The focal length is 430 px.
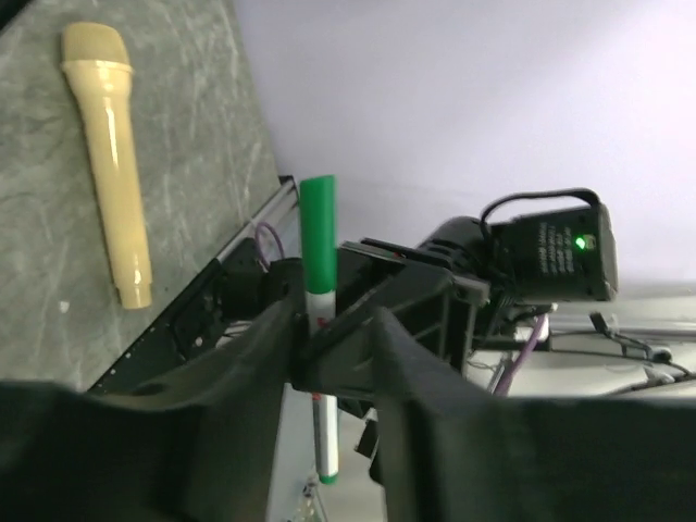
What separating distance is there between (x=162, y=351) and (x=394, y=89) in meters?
0.48

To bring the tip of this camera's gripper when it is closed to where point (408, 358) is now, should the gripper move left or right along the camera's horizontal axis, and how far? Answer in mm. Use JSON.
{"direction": "right", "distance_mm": 20}

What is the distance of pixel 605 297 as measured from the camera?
0.756 ft

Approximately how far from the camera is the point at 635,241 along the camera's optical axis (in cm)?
71.5

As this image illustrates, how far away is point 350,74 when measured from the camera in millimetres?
636

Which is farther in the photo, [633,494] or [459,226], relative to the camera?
[459,226]

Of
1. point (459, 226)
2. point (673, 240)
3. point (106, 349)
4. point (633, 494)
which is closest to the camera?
point (633, 494)

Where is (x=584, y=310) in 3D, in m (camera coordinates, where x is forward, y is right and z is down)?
(0.774, 0.436, 0.086)

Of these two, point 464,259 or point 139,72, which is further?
point 139,72

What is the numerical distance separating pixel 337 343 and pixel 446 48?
0.57 meters

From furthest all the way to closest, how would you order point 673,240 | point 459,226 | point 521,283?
point 673,240 → point 459,226 → point 521,283

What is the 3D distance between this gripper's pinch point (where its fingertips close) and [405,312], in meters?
0.04

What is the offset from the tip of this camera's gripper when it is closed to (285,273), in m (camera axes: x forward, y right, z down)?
(0.326, -0.062, -0.007)

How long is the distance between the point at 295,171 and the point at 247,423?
690 mm

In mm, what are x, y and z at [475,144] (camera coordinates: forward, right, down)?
(661, 201, -186)

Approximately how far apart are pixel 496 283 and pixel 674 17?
0.52 meters

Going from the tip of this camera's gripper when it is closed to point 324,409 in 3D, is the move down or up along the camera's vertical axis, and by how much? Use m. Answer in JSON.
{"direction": "down", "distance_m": 0.040}

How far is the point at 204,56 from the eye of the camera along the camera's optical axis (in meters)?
0.52

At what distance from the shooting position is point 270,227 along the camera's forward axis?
0.67 meters

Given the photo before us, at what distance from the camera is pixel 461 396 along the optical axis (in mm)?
72

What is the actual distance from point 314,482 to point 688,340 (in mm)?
708

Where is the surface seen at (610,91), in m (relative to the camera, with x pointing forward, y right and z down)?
(0.583, 0.366, -0.238)

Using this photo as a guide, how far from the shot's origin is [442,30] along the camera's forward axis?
57.9 cm

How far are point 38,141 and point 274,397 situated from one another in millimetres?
320

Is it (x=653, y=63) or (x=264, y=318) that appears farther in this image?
(x=653, y=63)

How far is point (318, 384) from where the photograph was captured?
147 millimetres

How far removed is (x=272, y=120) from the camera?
697mm
